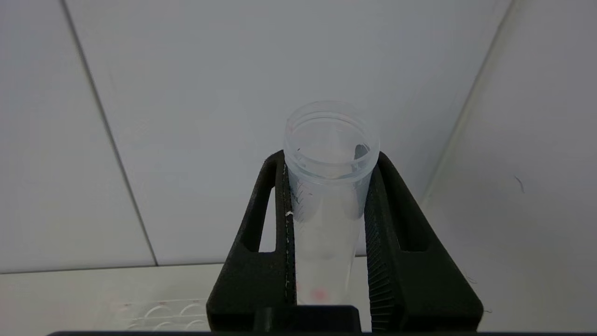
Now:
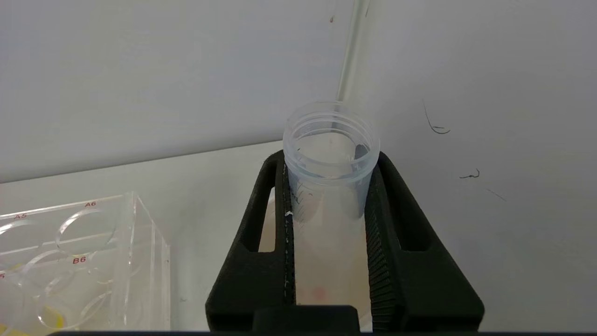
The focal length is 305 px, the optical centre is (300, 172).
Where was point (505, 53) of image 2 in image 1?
[504, 260]
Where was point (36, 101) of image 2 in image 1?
hidden
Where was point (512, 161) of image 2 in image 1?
[509, 311]
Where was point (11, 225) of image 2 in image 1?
hidden
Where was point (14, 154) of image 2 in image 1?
[222, 250]
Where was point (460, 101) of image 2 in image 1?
[484, 271]
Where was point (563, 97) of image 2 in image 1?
[527, 290]
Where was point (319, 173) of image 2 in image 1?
moved
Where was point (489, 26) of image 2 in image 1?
[498, 244]
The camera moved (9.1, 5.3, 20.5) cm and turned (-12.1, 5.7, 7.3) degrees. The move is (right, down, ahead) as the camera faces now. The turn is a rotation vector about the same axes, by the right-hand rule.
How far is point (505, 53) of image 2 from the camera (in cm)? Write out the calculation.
Match in image 1: (504, 260)
Lens distortion: small
Corrected for the turn = (504, 260) rotated by (12.1, -5.7, -7.3) degrees = (463, 168)
Disparity in y = 168 - 53 = 115 px
Pixels from centre = 168 - 172 = -4 px
Depth = (focal length * move down - pixels from centre * move ahead) / disparity = (305 * 5.3 - (-4) * 20.5) / 115 = (1616.5 - (-82)) / 115 = 1698.5 / 115 = 14.8 cm
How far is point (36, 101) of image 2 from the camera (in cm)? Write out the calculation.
Match in image 1: hidden, so can't triangulate
Estimated depth: about 23.2 cm
